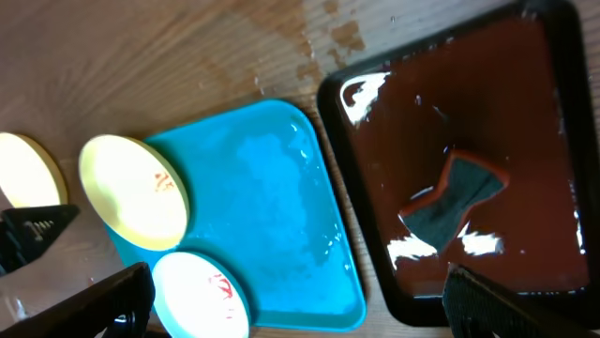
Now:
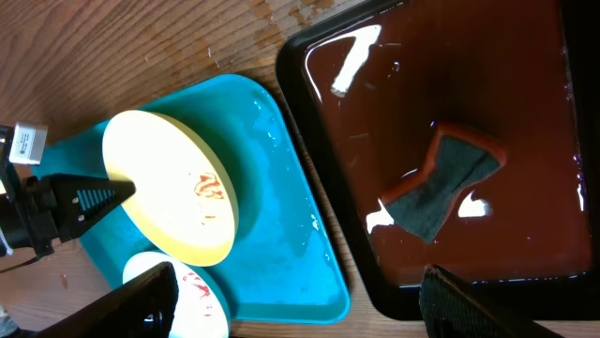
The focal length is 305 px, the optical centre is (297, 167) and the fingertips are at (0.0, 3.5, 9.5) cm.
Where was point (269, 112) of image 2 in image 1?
[304, 133]
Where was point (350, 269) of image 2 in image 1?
[368, 279]
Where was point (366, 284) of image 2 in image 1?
[383, 292]
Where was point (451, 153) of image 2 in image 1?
[461, 174]
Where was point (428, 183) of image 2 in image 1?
[442, 200]
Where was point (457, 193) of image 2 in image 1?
[467, 209]
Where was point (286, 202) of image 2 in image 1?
[312, 213]
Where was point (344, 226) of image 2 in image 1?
[366, 237]
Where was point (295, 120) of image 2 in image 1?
[330, 141]
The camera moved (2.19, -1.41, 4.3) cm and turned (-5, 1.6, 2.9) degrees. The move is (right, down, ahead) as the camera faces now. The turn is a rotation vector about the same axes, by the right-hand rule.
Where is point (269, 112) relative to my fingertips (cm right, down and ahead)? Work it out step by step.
Same point in image 1: (304, 133)
Lens distortion: small
Without the rotation = (304, 133) rotated by (5, -1.6, -2.9) degrees = (293, 106)
Parallax in x = 293 - 269 = 24 px
Pixels from centre = 293 - 297 = -4 px
Depth = (focal length * move right - pixels from centre * move ahead) / parallax = (305 * 2.19 - (-4) * 4.3) / 24 = (667.95 - (-17.2)) / 24 = 685.15 / 24 = 28.5 cm
Right of the camera = (x - centre x) * depth / focal length = (269 - 297) * 28.5 / 305 = -2.6 cm
Down from the camera = (y - centre y) * depth / focal length = (112 - 167) * 28.5 / 305 = -5.1 cm
Offset = (right, down, depth) - fingertips = (-2.6, -5.1, 28.5) - (0.0, 3.5, 9.5) = (-2.6, -8.6, 19.0) cm
If I closed now, would that point be between the fingertips? no
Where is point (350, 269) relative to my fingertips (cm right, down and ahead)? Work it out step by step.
Same point in image 1: (368, 279)
Lens distortion: small
Without the rotation = (368, 279) rotated by (5, -1.6, -2.9) degrees = (362, 246)
Parallax in y = 246 - 269 = -23 px
Pixels from centre = 246 - 167 = 79 px
Depth = (focal length * move down - pixels from centre * move ahead) / parallax = (305 * (-1.41) - 79 * 4.3) / (-23) = (-430.05 - 339.7) / (-23) = -769.75 / (-23) = 33.5 cm
Right of the camera = (x - centre x) * depth / focal length = (350 - 297) * 33.5 / 305 = 5.8 cm
Down from the camera = (y - centre y) * depth / focal length = (269 - 167) * 33.5 / 305 = 11.2 cm
Offset = (right, down, depth) - fingertips = (5.8, 11.2, 33.5) - (0.0, 3.5, 9.5) = (5.8, 7.7, 24.0) cm
If I closed now, would that point be between the fingertips? no
